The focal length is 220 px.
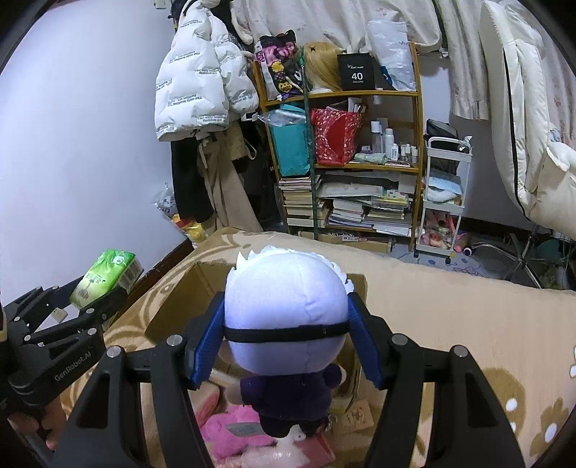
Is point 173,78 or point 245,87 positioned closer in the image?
point 173,78

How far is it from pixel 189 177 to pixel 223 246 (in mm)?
575

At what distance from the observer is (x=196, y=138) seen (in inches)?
35.19

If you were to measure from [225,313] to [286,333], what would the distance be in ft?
0.100

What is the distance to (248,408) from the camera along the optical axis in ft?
0.636

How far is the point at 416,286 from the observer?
0.347m

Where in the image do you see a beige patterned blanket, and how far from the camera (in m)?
(450, 306), 0.291 m

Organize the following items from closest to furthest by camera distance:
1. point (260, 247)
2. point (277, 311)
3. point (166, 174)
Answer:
point (277, 311)
point (260, 247)
point (166, 174)

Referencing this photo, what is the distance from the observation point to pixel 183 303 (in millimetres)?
286

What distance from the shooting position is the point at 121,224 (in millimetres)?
933

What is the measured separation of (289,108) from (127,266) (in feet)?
2.993

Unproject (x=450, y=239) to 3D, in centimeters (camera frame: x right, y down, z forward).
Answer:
(80.6, 0.4, 88.6)

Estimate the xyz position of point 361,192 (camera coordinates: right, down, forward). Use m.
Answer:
(0.344, -0.217, 0.980)

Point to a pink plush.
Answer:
(227, 435)

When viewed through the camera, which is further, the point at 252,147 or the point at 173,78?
the point at 252,147

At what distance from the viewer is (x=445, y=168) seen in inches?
33.56

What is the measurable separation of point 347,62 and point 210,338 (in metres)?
0.978

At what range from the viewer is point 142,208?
1025 millimetres

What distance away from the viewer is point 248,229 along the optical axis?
1184mm
